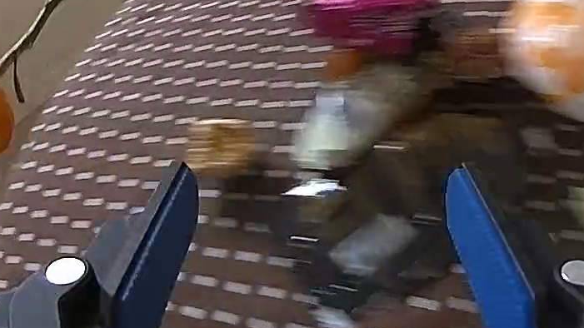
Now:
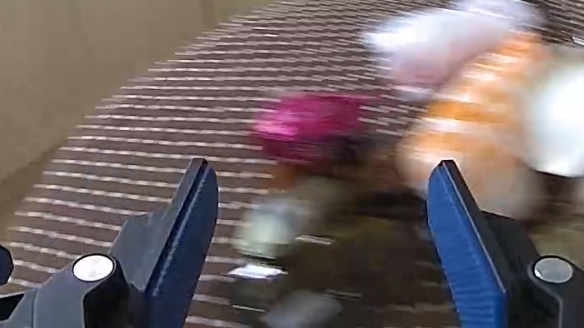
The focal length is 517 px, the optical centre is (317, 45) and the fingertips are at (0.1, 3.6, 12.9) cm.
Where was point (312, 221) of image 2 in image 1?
[384, 120]
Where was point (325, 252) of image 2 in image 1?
[398, 161]
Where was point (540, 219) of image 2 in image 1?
out of view
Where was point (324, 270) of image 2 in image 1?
[397, 184]
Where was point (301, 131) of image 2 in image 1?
[370, 3]
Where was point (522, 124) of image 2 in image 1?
out of view
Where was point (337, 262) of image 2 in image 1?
[414, 174]
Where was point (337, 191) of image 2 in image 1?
[415, 81]
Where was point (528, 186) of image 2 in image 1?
out of view
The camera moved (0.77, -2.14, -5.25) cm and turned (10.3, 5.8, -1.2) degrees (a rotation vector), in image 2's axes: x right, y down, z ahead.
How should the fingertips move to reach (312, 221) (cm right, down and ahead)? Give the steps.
In image 1: (384, 120)
Lens distortion: too large to triangulate
Depth by eye ≈ 22.0 cm
Right of the camera ≈ -0.2 cm
Down from the camera ≈ 7.8 cm
Offset = (right, down, depth) - fingertips = (-0.2, 7.8, 22.0) - (0.1, 3.6, 12.9) = (-0.3, 4.2, 9.1) cm
Would closing now pinch that exact spot? no
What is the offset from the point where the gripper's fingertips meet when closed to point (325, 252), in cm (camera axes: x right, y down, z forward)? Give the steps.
In image 1: (398, 161)
Lens distortion: too large to triangulate
Depth by eye ≈ 21.1 cm
Right of the camera ≈ 0.3 cm
Down from the camera ≈ 9.0 cm
Offset = (right, down, depth) - fingertips = (0.3, 9.0, 21.1) - (0.1, 3.6, 12.9) = (0.2, 5.4, 8.2) cm
Would closing now pinch that exact spot? no
